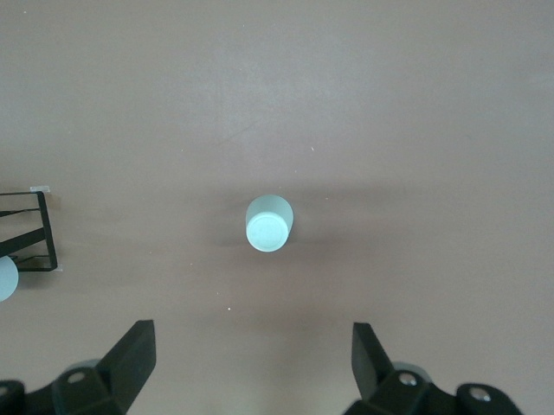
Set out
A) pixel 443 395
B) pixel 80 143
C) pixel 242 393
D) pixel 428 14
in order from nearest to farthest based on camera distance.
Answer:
1. pixel 443 395
2. pixel 428 14
3. pixel 80 143
4. pixel 242 393

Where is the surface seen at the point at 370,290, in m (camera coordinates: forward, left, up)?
(0.559, -0.152, -0.137)

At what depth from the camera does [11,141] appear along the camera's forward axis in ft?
1.671

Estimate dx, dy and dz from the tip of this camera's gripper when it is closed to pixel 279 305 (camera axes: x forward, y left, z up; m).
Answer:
(0.402, -0.011, -0.104)

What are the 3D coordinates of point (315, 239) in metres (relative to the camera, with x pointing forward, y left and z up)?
(0.540, -0.058, -0.049)

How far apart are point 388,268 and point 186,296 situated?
1.114 ft

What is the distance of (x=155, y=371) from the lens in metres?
0.597

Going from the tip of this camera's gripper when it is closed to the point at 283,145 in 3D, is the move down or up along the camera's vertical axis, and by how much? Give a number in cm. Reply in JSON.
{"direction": "up", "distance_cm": 15.6}

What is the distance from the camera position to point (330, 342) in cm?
58.1

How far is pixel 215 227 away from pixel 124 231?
150 mm

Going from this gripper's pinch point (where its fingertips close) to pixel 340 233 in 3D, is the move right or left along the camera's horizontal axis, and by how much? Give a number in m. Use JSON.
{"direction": "right", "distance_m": 0.109}

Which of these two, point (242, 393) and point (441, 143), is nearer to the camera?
point (441, 143)

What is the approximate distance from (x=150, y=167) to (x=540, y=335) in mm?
712

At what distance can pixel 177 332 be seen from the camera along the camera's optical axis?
1.898ft

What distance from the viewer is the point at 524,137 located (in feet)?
1.648

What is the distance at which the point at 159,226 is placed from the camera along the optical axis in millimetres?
537

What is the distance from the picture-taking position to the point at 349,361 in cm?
58.9

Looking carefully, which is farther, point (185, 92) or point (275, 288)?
point (275, 288)

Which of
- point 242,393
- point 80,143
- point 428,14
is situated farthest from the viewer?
point 242,393

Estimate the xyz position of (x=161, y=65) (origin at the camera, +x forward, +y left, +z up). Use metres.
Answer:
(0.484, 0.171, 0.209)

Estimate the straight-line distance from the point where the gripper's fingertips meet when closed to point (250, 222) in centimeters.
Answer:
28.7

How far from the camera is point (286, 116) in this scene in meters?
0.498

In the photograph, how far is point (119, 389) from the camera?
0.386ft

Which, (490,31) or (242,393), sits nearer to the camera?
(490,31)

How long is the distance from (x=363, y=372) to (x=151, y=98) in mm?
482

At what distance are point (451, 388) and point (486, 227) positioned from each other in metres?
0.303

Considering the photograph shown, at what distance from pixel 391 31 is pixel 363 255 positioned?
13.27 inches
